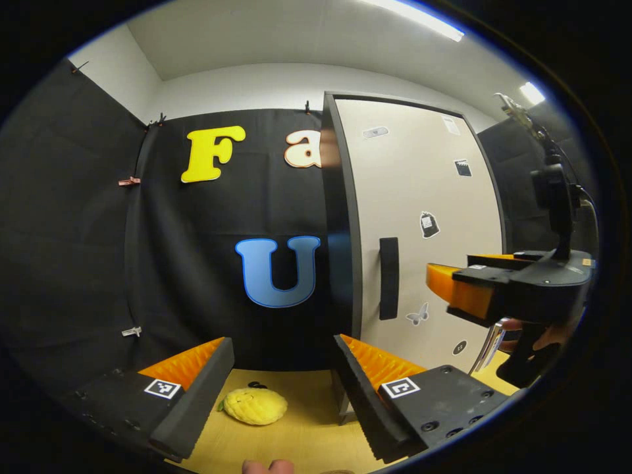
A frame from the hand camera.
(1) Need depth of the spot at (203, 302) from the camera.
Solution: Around 27.7 inches.
(2) I need to know if the spot at (204, 154) is closer than 40 inches to the camera.
Solution: Yes.
(3) Out of the spot at (156, 189) and the spot at (394, 200), which is closer in?
Solution: The spot at (394, 200).
(4) i need the depth for the spot at (316, 201)
Solution: Around 32.9 inches.
(5) Give me the direct distance from the spot at (203, 302) to the spot at (204, 154).
Solution: Around 28.4 inches.
(6) For this image, is the spot at (231, 319) less than 10 inches away from the camera?
Solution: No.
(7) Give me the range from the camera to the spot at (174, 154).
Solution: Around 28.9 inches.
